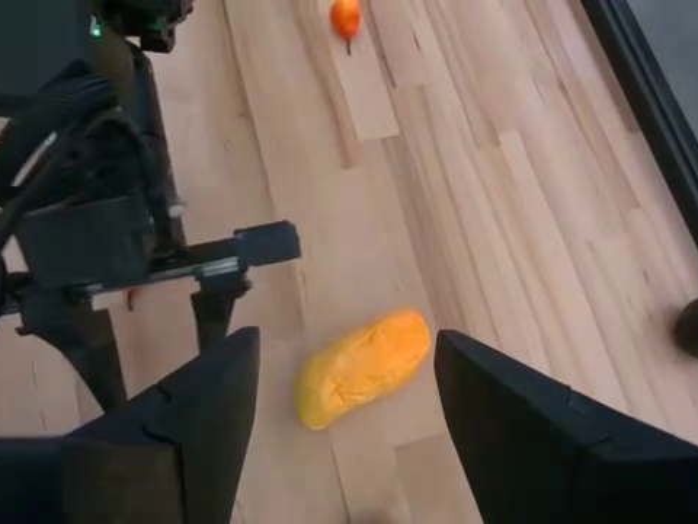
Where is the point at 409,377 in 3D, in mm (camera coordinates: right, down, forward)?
(45, 88, 362)

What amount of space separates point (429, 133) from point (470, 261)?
132 mm

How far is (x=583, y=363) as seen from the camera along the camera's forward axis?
1.394ft

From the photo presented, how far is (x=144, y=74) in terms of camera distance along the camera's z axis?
0.832 ft

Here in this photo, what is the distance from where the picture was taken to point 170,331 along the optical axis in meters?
0.374

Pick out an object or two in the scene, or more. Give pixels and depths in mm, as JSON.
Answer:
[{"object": "yellow oblong fruit", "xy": [364, 366], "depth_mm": 345}]

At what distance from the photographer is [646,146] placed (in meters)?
0.503

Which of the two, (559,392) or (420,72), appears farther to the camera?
(420,72)

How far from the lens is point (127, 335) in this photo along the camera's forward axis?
367 millimetres

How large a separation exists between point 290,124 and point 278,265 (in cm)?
14.0

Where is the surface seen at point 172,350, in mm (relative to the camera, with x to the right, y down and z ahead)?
(-143, 71, 370)

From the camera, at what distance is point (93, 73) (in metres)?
0.172

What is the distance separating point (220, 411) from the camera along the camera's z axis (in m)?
0.072

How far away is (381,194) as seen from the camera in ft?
1.441

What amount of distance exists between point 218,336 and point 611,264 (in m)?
0.377

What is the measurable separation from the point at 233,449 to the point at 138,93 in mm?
223

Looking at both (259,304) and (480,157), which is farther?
(480,157)

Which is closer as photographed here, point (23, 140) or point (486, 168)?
point (23, 140)
